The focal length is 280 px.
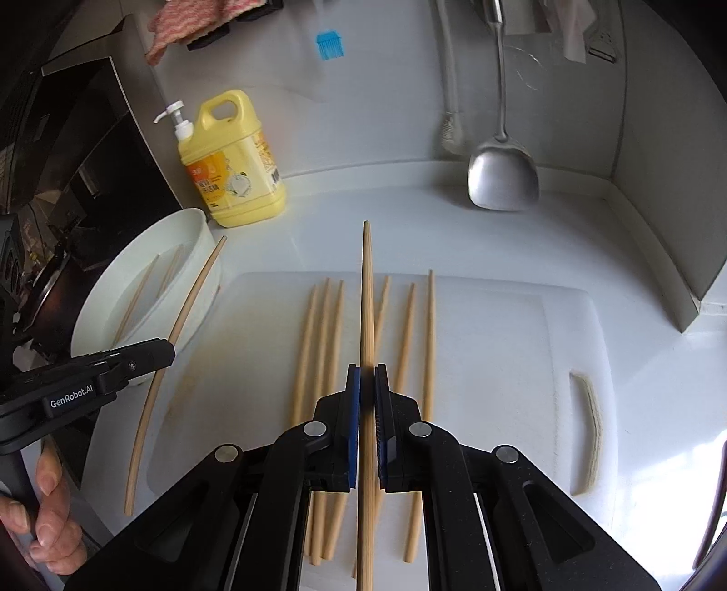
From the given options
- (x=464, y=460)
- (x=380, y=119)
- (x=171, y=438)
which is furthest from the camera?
(x=380, y=119)

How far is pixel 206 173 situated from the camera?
33.7 centimetres

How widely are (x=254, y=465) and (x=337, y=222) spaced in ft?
1.120

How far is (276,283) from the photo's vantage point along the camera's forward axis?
0.968 feet

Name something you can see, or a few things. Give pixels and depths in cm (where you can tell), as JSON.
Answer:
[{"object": "blue brush", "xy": [330, 44]}, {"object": "metal spatula", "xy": [502, 177], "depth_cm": 28.6}, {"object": "dark appliance", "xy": [91, 159]}, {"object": "board", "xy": [500, 355], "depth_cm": 19.6}, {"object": "bowl", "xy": [199, 227]}]

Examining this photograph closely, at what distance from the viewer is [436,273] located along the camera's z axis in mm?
273

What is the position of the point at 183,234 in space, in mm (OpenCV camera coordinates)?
(-306, -127, 387)

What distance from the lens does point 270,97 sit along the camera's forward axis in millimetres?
314

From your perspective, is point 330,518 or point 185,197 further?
point 185,197

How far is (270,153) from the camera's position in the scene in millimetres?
359

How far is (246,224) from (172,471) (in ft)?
1.253

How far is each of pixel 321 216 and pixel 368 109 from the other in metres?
0.174

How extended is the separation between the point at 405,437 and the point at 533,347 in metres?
0.169

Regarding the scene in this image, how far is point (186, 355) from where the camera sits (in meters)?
0.270

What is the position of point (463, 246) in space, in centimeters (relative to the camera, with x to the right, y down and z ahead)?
(10.8, -7.0, 29.1)

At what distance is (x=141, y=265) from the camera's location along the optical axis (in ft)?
1.264

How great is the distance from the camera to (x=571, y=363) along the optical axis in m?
0.176

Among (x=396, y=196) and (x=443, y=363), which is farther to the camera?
(x=396, y=196)
